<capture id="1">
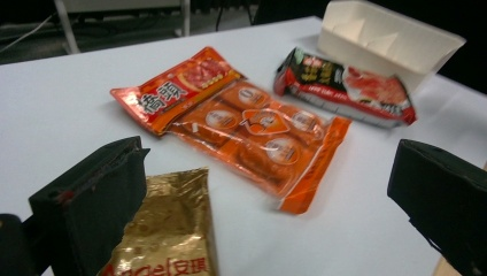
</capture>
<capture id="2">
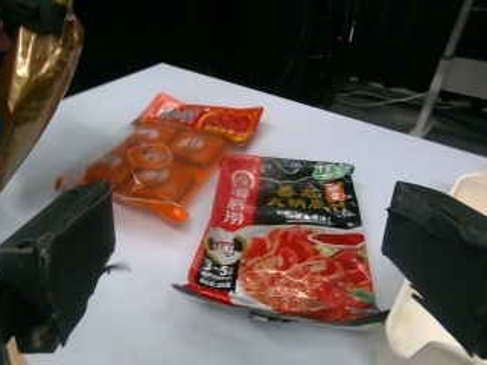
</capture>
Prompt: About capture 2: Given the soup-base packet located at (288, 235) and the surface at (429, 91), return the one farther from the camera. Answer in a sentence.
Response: The surface at (429, 91) is further away.

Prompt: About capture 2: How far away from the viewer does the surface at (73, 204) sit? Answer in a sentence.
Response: The depth is 7.3 centimeters.

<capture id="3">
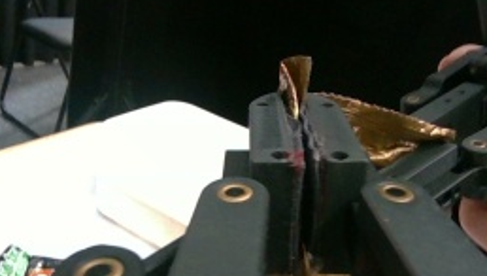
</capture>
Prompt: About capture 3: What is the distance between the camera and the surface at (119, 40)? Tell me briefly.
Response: Close to 138.8 centimeters.

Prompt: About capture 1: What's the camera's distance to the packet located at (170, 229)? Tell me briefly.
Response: 18.3 centimeters or so.

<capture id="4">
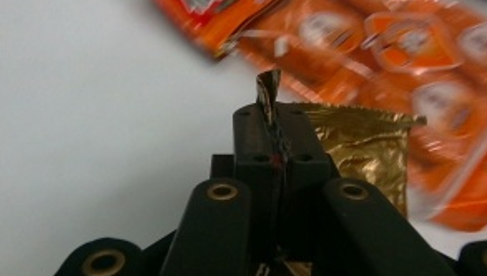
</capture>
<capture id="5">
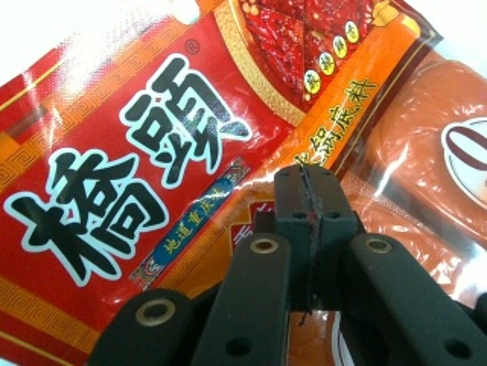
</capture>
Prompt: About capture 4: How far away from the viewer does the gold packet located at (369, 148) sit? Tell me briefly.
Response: About 11.0 centimeters.

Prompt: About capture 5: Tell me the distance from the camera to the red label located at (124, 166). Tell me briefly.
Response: Estimated at 11.7 centimeters.

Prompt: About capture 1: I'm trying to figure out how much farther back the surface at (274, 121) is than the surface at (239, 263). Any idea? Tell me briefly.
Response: About 10.6 centimeters.

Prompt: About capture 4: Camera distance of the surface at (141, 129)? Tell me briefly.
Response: Somewhere near 20.2 centimeters.

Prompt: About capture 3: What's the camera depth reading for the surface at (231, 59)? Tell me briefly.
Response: Depth: 130.2 centimeters.

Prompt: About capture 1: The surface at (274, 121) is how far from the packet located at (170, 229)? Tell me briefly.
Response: Straight line: 17.3 centimeters.

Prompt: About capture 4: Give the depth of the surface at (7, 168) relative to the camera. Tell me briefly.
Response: Looks like 18.4 centimeters.

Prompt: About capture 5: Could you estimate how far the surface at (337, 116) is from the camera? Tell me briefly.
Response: Looks like 12.7 centimeters.

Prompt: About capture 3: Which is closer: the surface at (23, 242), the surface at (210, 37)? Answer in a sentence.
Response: The surface at (23, 242) is in front.

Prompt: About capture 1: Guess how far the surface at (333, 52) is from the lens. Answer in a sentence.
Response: That's 51.2 centimeters.

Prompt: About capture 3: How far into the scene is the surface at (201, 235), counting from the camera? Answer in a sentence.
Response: Its depth is about 6.2 centimeters.

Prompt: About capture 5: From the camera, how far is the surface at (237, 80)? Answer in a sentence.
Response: It's roughly 12.9 centimeters from the lens.

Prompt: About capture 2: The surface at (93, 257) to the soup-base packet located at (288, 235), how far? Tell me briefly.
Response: ~23.2 centimeters

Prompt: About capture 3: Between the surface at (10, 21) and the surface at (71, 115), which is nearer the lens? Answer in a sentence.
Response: The surface at (71, 115) is nearer.

